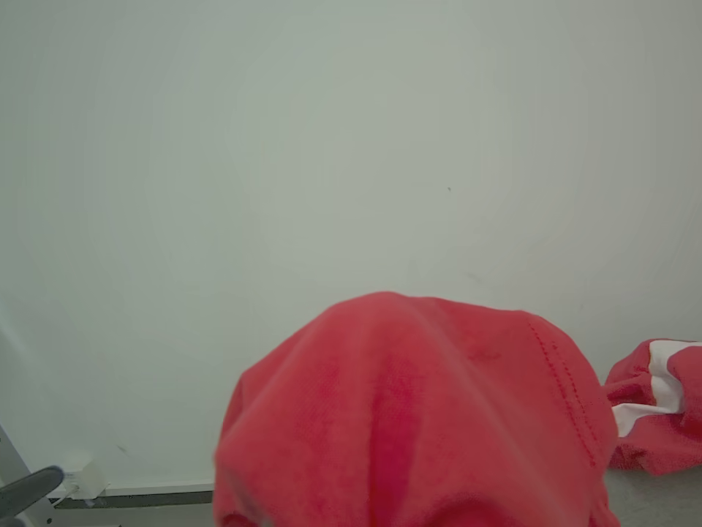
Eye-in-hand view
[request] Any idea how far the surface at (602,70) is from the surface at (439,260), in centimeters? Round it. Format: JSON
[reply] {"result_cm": 36}
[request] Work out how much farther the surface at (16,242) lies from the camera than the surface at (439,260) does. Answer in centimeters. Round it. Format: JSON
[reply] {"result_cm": 19}
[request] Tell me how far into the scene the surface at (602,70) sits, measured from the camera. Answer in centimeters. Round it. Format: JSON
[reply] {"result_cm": 49}
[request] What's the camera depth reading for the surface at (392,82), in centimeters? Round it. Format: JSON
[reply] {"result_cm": 56}
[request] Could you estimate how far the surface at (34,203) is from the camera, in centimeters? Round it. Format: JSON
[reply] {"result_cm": 76}
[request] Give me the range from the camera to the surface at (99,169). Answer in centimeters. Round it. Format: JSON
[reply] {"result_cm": 71}
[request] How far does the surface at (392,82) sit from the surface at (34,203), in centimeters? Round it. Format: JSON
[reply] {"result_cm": 74}
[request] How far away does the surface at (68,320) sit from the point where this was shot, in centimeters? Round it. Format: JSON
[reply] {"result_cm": 81}
